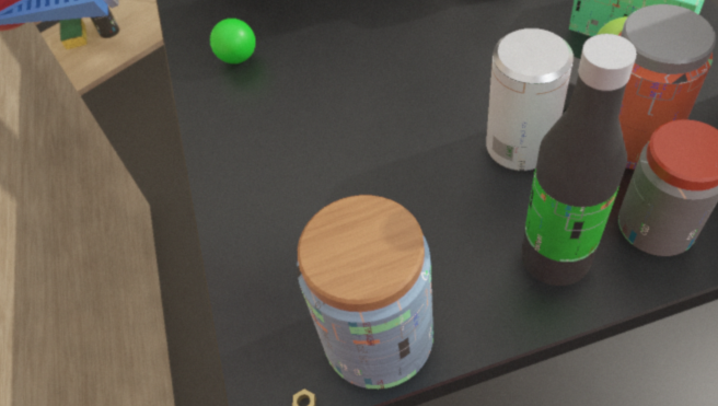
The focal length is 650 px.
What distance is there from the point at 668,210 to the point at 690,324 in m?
0.940

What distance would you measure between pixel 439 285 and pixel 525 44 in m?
0.216

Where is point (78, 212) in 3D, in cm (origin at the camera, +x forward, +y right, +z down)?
(110.8, -46.2, 1.6)

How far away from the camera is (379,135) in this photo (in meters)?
0.662

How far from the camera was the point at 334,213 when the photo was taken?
434 mm

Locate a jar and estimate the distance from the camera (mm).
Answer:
(662, 70), 502 mm

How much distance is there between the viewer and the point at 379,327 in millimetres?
417

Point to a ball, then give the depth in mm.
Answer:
(232, 41), 709 mm

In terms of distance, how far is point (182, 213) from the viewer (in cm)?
159.8

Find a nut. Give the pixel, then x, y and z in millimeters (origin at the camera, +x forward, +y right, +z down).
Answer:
(302, 396), at (509, -43, 149)

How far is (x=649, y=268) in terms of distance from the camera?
0.542 m

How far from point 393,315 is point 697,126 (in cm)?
28.3

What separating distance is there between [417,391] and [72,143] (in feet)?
2.991

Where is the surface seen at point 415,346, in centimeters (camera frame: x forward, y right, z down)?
(46.9, 4.1, 10.3)

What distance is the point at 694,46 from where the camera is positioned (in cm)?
50.0

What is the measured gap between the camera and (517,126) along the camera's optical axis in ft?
1.852

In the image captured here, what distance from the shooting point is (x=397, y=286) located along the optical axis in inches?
15.66
